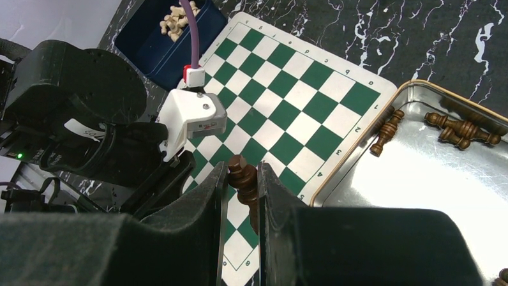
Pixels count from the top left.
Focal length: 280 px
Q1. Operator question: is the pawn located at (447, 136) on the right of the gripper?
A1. Yes

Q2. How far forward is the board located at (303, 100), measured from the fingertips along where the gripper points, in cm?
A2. 21.0 cm more.

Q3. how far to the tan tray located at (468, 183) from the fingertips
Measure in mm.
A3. About 258 mm from the tan tray located at (468, 183).

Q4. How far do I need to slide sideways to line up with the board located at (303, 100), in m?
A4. About 0.076 m to the right.

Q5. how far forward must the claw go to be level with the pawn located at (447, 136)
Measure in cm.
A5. I'd say 9.9 cm.

